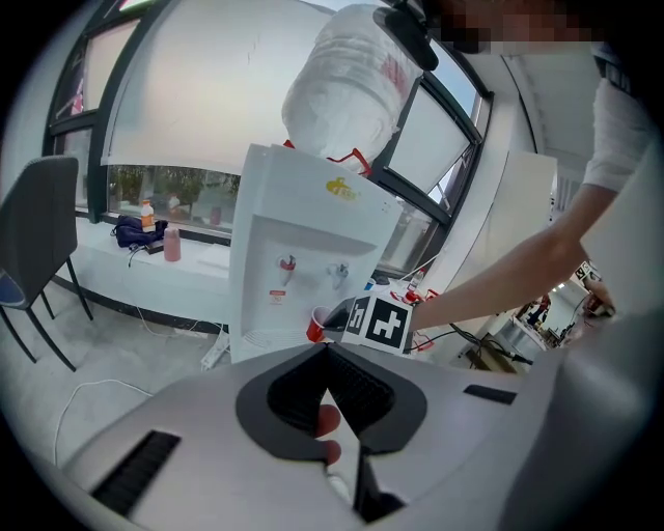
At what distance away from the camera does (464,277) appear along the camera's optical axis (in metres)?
1.024

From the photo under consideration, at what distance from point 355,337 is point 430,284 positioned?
4.635ft

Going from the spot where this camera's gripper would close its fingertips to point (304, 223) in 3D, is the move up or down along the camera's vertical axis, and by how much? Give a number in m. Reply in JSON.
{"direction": "up", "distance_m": 0.119}

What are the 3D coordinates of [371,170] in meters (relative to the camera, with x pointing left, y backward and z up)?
(-0.226, -0.780, 0.534)

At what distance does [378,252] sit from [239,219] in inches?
10.56

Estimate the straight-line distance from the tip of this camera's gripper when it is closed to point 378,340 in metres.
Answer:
0.082

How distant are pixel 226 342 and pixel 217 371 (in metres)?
0.790

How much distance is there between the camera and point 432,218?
3.857ft

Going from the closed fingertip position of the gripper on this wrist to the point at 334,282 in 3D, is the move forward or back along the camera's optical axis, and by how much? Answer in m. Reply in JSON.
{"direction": "forward", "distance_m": 0.201}

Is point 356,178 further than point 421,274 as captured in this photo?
No

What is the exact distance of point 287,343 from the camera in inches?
14.23

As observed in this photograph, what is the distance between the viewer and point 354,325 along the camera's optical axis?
0.199 m

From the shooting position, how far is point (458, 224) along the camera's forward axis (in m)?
1.115

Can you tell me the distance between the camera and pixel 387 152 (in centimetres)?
74.3

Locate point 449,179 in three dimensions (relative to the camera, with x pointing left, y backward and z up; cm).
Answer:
(-110.3, -114.5, 80.5)

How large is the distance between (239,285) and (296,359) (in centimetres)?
22.1

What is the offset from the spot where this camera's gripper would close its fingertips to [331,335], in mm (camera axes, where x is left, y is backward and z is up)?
(8, -187, -85)

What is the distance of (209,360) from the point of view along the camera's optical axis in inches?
20.95

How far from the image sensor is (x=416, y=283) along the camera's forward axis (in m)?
1.081

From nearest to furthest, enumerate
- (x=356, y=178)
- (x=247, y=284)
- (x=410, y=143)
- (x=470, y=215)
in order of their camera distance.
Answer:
(x=356, y=178) → (x=247, y=284) → (x=410, y=143) → (x=470, y=215)

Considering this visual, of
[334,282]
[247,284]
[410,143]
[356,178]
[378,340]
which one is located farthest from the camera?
[410,143]

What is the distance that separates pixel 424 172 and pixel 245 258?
1.370m

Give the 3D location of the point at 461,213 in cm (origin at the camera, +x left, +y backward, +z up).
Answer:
(-112.4, -109.1, 46.1)

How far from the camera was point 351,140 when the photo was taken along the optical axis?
0.243m

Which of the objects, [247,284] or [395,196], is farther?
[395,196]

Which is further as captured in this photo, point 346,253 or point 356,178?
point 346,253

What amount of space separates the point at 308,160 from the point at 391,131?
22.1 centimetres
